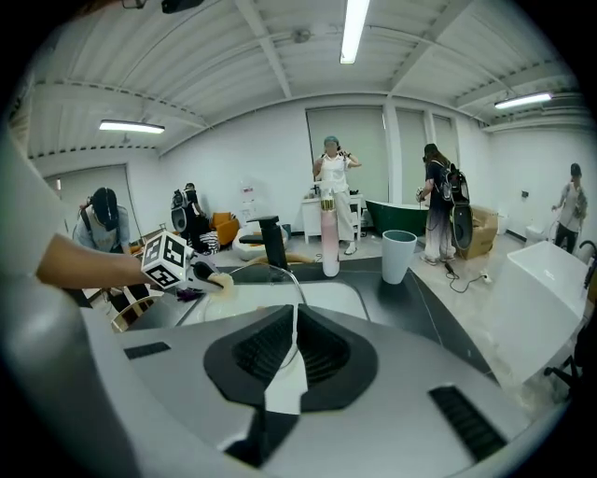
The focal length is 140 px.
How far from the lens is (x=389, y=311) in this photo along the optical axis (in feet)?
0.806

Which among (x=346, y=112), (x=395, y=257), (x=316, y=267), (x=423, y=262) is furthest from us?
(x=346, y=112)

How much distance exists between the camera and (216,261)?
7.476 feet

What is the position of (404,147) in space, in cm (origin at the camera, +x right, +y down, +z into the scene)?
(213.8, -182.0, 219.7)

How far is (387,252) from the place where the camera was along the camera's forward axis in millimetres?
296

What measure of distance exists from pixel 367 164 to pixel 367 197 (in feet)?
2.180

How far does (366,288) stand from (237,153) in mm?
3285

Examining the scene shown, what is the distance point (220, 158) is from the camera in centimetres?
263.4

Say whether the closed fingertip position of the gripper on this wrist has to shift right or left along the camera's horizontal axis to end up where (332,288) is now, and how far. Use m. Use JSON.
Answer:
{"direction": "right", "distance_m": 0.096}

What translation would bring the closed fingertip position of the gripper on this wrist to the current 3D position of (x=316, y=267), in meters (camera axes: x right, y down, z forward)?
(0.062, 0.044, 0.338)

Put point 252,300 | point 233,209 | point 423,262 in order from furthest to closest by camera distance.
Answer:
1. point 233,209
2. point 423,262
3. point 252,300

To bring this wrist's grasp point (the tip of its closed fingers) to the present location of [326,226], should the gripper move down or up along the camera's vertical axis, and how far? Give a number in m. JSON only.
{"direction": "up", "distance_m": 0.081}

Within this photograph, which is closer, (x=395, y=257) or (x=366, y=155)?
(x=395, y=257)

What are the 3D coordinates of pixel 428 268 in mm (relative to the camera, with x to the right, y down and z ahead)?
(1619, 392, 1382)

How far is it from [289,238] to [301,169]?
54.65 inches

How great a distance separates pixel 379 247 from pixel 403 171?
1787 millimetres

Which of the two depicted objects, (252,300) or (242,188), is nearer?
(252,300)

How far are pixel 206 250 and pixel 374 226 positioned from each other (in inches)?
134.63

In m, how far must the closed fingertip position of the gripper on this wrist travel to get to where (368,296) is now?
0.272

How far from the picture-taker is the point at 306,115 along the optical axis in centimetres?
224.7

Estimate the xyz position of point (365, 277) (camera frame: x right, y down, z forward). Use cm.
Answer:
(18.2, 11.3, 36.3)

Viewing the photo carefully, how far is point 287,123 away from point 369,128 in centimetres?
162.3

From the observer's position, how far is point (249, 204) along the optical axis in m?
2.575

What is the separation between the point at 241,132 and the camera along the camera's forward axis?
2411 mm

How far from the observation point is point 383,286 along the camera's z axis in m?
0.316

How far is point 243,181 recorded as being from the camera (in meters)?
2.552

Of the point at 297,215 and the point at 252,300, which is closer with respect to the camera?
the point at 252,300
